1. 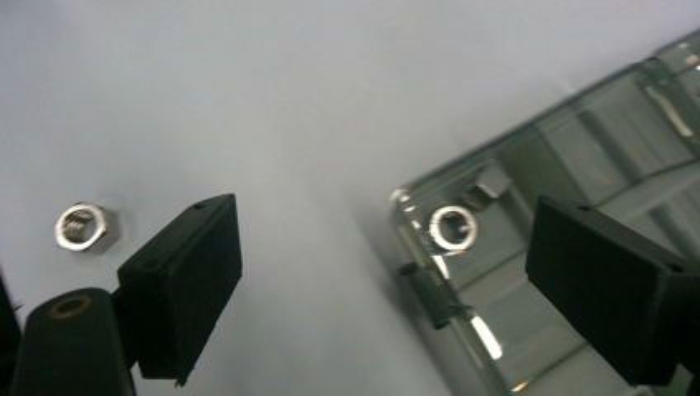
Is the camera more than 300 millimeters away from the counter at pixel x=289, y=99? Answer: No
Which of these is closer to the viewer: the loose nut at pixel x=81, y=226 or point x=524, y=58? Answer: The loose nut at pixel x=81, y=226
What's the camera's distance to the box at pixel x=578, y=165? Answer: Approximately 182 millimeters
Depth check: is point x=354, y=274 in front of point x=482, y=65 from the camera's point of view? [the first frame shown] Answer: Yes
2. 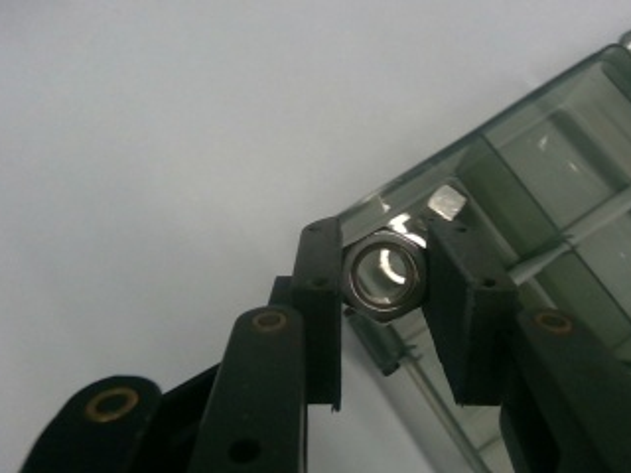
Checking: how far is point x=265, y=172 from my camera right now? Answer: Approximately 191 millimeters
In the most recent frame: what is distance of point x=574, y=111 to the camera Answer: Approximately 185 millimeters
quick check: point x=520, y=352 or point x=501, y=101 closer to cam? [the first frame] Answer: Point x=520, y=352
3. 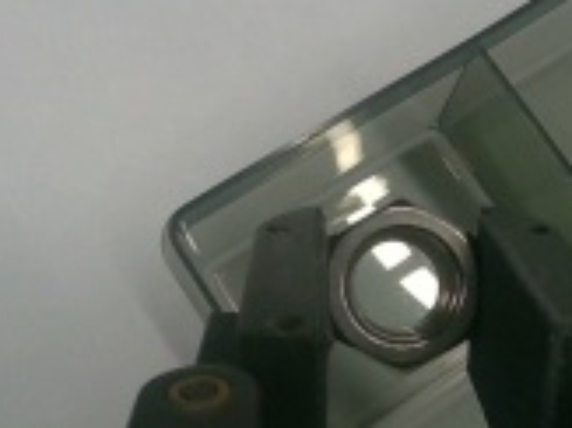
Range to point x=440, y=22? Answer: Approximately 183 millimeters
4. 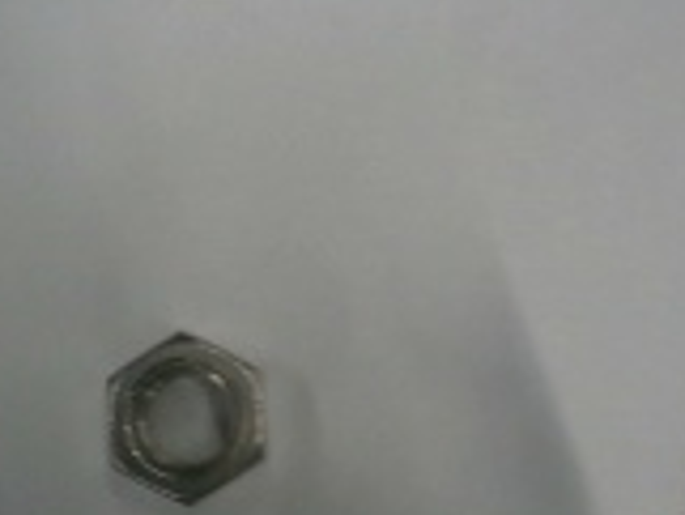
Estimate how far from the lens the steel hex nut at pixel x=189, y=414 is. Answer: Approximately 130 millimeters
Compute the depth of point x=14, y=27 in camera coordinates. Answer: Approximately 140 millimeters
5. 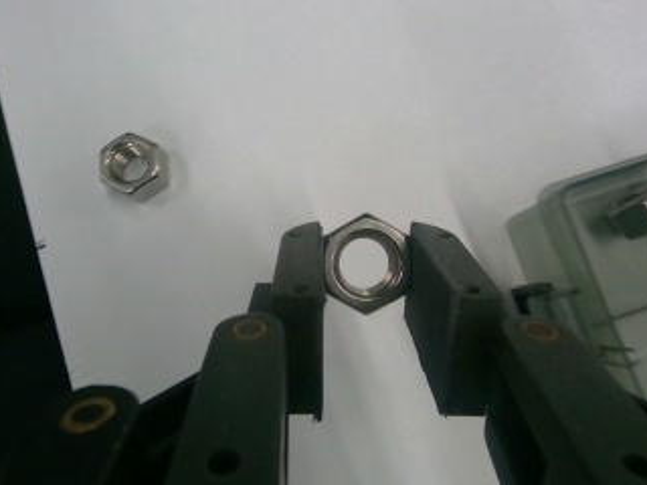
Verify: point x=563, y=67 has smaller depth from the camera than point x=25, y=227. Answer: Yes
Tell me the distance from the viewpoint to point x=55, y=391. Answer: Approximately 250 millimeters
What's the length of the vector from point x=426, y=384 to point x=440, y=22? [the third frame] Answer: Approximately 86 millimeters
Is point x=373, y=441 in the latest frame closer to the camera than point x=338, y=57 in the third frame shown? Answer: Yes
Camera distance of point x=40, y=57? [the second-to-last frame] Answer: Approximately 139 millimeters
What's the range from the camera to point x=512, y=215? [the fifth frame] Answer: Approximately 166 millimeters
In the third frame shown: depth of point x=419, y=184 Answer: Approximately 170 millimeters
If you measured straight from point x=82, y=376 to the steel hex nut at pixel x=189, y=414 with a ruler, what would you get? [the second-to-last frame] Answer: Approximately 17 millimeters
